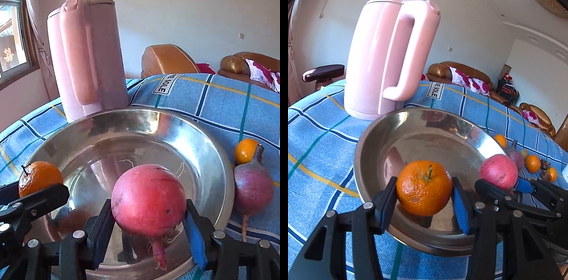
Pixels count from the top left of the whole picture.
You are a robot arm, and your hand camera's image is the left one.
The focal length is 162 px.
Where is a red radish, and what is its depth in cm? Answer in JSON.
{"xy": [148, 198], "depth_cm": 8.5}
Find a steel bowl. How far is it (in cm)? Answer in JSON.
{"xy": [208, 149], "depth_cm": 16.2}
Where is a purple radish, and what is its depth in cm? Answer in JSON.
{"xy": [254, 188], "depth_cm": 11.2}
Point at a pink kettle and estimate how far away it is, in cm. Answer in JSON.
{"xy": [85, 59], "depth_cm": 15.4}
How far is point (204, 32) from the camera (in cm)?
165.3
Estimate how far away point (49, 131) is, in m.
0.271
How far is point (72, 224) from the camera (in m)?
0.143
